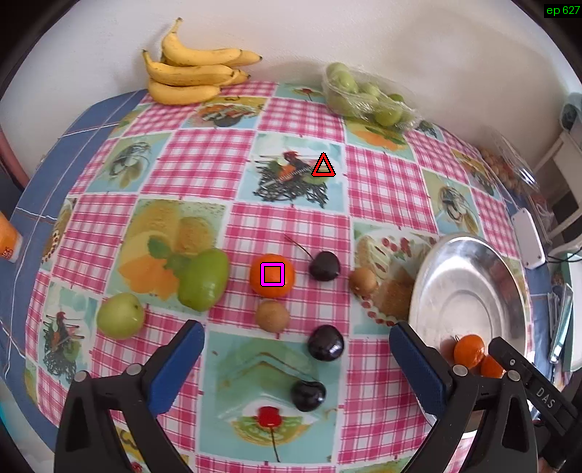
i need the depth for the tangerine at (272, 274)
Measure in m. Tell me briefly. About 0.168 m from the camera.
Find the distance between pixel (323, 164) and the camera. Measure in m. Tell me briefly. Its depth is about 0.260 m.
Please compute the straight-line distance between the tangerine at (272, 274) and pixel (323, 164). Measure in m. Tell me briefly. Straight line: 0.166 m.
